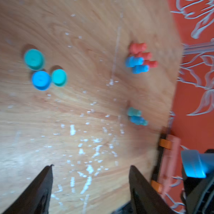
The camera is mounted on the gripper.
**Question:** Looking at the image, is the blue cap at [41, 80] situated on the gripper's left or right? Answer in a sentence.
**Answer:** Compared with the jaws, the blue cap at [41, 80] is off to the left.

**Question:** how far till the fingertips are even with the blue cap at [41, 80]
[cm] Answer in a sentence.
**Answer:** In the pointing direction, the distance still to close between the jaws and the blue cap at [41, 80] is 11.0 cm.

**Question:** Going by the picture from the wrist, should the gripper shift up or shift down to point at the blue cap at [41, 80]? Answer in a sentence.
**Answer:** Pointing the TCP at the blue cap at [41, 80] means moving it in the image up.

